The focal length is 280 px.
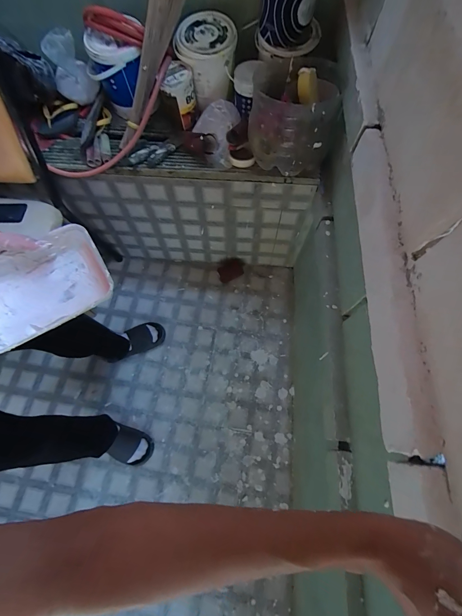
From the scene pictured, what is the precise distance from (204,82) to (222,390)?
1085 mm

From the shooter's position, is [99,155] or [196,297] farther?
[196,297]

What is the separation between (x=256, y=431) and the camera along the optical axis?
1107mm

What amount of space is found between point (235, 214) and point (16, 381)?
1.119 meters

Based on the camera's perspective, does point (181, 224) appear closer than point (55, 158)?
No

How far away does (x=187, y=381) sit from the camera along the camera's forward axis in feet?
3.866

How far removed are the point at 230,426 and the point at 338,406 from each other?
0.596 metres

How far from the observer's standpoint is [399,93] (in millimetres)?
503

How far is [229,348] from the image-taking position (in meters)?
1.224

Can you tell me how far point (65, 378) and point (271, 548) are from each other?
1.174m

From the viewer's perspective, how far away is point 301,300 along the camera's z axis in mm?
1235

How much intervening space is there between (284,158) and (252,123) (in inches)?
5.24

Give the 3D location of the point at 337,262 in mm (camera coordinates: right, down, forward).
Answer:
(285, -123, 745)

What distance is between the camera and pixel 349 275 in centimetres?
70.8

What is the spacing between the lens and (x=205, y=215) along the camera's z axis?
41.00 inches

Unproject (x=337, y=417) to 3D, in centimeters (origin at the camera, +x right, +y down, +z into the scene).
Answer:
(23.9, 24.7, 62.8)

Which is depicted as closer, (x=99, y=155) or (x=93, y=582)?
(x=93, y=582)

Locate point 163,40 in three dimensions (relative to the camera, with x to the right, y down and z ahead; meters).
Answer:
(-0.192, -0.759, 0.784)

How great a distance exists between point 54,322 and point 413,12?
731 mm

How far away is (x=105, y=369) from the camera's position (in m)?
1.177

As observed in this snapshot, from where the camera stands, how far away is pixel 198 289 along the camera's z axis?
132.1 cm

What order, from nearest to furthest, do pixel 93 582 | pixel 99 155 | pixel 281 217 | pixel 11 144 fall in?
pixel 93 582
pixel 11 144
pixel 99 155
pixel 281 217

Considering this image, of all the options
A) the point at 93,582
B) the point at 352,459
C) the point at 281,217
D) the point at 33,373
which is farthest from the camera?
the point at 33,373
